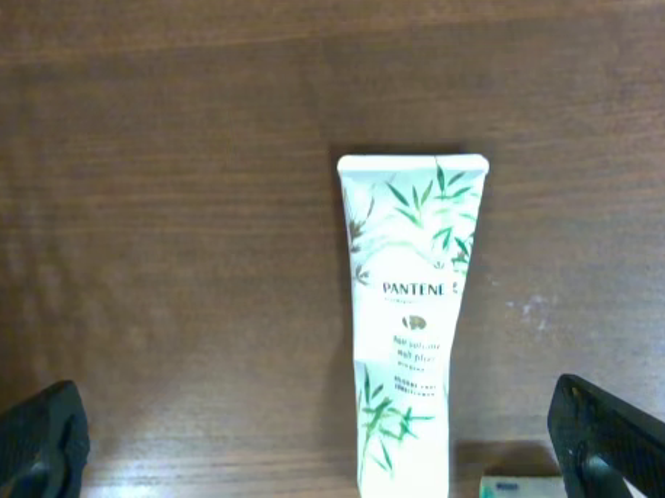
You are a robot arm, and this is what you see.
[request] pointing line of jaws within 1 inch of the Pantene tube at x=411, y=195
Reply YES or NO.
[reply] NO.
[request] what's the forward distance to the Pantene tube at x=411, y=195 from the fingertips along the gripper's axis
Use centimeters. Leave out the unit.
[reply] 15.4
